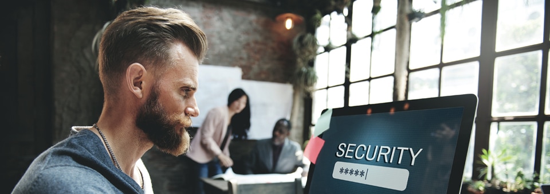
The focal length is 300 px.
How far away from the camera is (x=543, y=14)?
2002 millimetres

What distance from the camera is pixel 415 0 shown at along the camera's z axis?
2.93 meters

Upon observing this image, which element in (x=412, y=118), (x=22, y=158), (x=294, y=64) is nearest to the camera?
(x=412, y=118)

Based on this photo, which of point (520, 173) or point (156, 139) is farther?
point (520, 173)

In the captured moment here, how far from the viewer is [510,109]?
219 cm

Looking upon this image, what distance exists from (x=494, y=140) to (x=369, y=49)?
1.70 metres

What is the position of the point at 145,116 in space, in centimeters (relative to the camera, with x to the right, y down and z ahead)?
(-36, 5, 84)

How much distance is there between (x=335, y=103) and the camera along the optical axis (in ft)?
13.9

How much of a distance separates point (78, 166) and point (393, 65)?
3.14 metres

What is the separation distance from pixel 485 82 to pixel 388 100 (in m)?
1.09

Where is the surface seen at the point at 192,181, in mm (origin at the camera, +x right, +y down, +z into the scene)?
(-1039, 1061, 3762)

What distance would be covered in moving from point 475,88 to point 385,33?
121 cm

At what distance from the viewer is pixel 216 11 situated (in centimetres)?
438

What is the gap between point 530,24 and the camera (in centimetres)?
208

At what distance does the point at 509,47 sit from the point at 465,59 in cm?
31

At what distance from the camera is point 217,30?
4383 millimetres

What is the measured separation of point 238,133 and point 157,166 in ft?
3.84

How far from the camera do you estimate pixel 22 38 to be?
11.6 ft

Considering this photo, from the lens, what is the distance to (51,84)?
144 inches

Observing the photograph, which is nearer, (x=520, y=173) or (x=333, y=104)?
(x=520, y=173)

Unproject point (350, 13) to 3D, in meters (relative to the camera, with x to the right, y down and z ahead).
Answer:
(1.00, -1.11, 4.00)

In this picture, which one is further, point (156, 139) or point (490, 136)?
point (490, 136)

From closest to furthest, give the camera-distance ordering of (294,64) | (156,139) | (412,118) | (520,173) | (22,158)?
(412,118), (156,139), (520,173), (22,158), (294,64)
